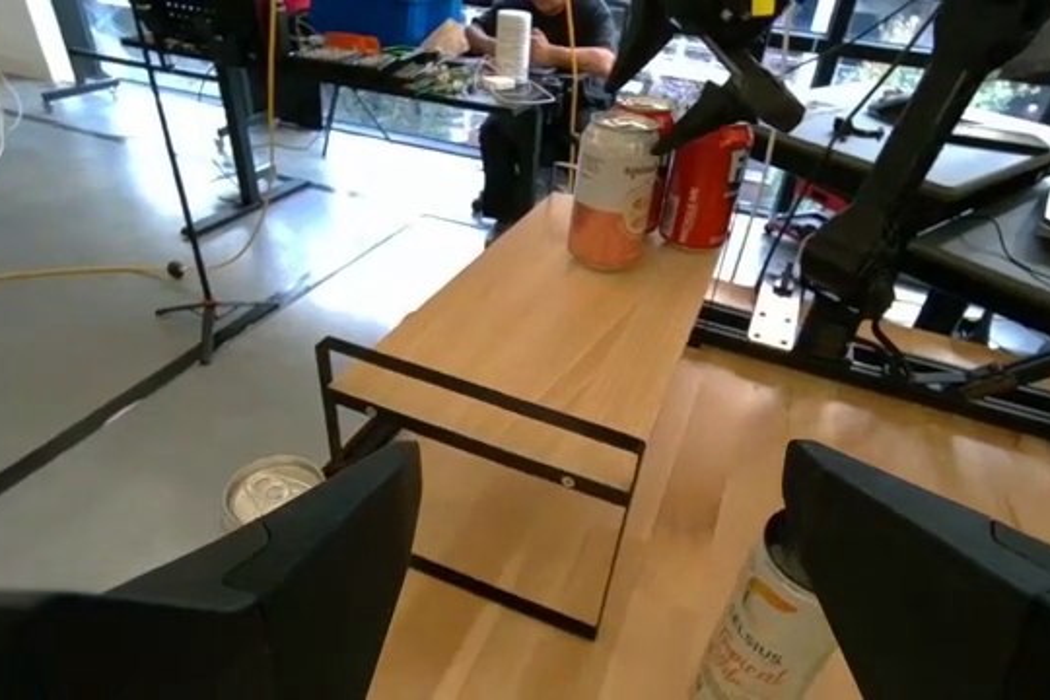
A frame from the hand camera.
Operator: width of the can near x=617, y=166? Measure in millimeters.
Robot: 62 millimeters, roughly.
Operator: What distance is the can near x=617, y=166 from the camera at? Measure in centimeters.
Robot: Its depth is about 50.5 centimeters.
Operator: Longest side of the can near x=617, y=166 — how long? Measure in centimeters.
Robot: Around 12.7 centimeters long.
